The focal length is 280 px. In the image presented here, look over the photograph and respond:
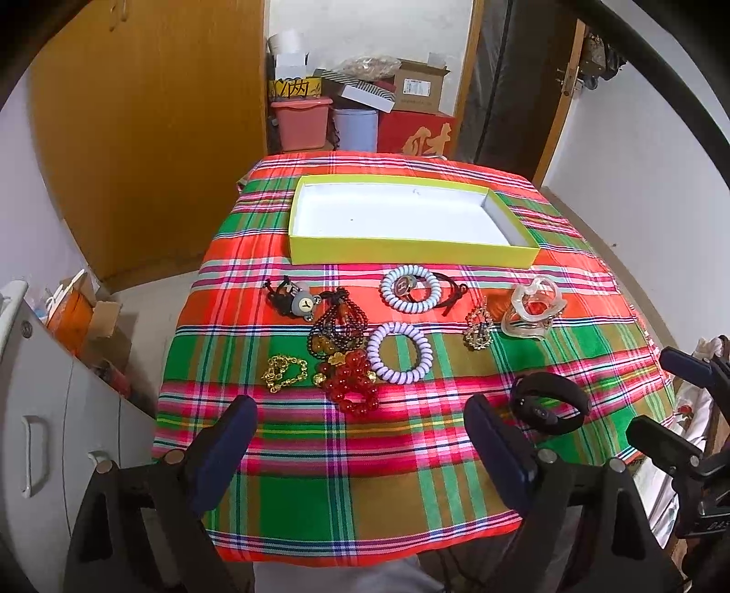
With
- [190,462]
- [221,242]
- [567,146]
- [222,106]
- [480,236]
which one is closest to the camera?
[190,462]

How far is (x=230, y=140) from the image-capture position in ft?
2.012

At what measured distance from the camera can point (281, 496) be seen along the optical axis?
14.4 cm

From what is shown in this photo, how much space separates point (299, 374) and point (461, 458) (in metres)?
0.130

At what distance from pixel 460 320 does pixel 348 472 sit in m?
0.160

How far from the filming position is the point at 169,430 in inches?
6.17

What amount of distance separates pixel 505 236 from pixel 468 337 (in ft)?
0.646

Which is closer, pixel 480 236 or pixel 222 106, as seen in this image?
pixel 480 236

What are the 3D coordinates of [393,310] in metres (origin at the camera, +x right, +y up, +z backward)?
(0.027, 0.007, -0.243)

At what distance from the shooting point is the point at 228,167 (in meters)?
0.679

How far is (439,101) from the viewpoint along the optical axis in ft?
3.194

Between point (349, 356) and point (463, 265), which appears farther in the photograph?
point (463, 265)

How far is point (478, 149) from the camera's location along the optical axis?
1.622m

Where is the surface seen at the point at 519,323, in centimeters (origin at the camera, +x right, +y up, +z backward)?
(14.4, -0.5, -22.9)

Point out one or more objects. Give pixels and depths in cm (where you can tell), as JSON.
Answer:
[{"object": "bear charm", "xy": [304, 304], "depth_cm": 21.5}, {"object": "gold brooch", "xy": [477, 329], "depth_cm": 23.6}, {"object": "gold chain", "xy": [283, 372]}, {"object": "red bead bracelet", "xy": [351, 379]}, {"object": "grey cabinet", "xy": [55, 411]}, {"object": "black hair tie", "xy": [445, 290]}]

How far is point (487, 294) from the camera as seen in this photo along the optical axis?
26.3 centimetres

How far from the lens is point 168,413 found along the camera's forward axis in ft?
0.540

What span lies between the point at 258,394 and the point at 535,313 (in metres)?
0.270
